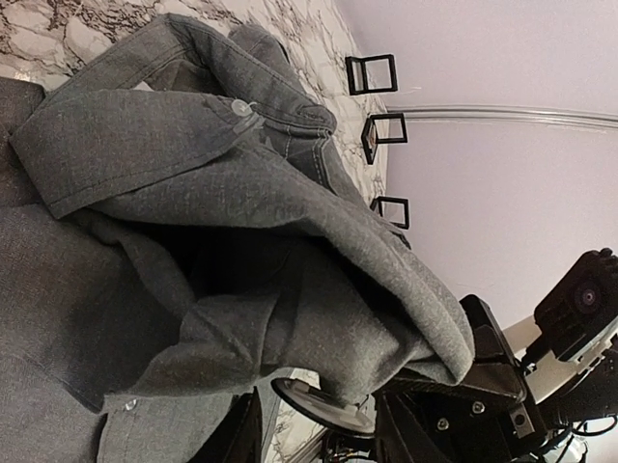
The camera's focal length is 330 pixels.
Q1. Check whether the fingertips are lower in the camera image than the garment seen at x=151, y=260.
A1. Yes.

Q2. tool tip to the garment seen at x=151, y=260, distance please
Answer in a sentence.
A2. From the end effector fingertips to the garment seen at x=151, y=260 it is 9.6 cm.

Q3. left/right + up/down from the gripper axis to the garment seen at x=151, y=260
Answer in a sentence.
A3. The in-plane displacement from the gripper axis to the garment seen at x=151, y=260 amounts to 7.5 cm to the left and 2.2 cm up.

